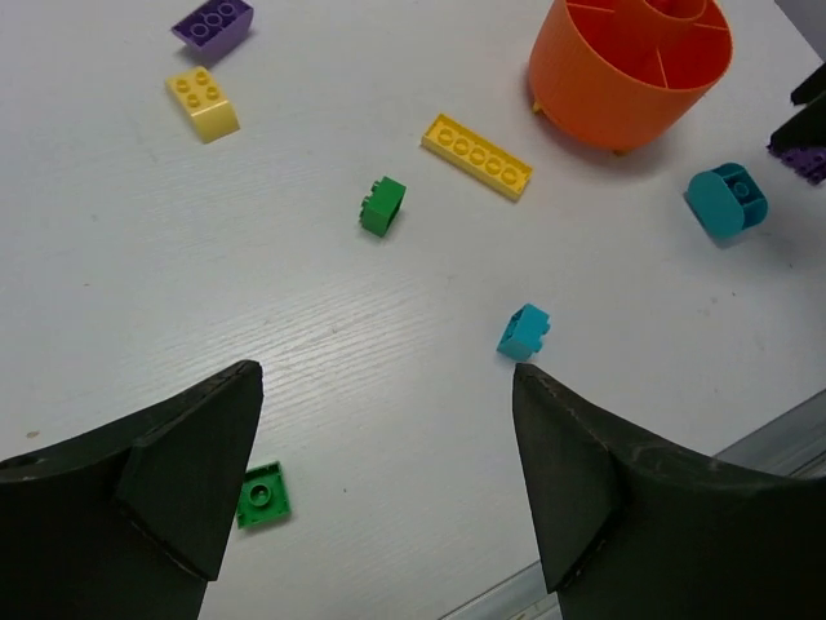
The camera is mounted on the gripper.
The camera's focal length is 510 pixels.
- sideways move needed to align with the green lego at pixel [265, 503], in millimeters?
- 78 millimeters to the left.
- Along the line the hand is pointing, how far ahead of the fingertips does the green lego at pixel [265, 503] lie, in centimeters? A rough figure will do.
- 2 centimeters.
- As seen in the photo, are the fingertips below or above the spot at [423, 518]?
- Above.
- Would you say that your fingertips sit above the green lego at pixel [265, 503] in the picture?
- Yes.
